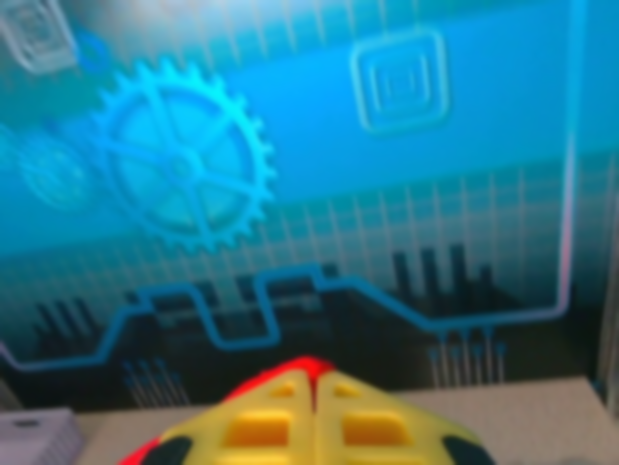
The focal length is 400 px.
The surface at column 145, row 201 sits 63.2 cm from the camera.
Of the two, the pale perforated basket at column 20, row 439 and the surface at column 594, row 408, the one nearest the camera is the surface at column 594, row 408.
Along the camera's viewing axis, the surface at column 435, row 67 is 49.7 cm out.
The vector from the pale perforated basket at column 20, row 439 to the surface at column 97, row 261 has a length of 47.6 cm.
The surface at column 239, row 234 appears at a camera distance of 63.7 cm.
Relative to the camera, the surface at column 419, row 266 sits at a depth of 62.0 cm.
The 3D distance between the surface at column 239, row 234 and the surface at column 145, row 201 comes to 15.5 cm.
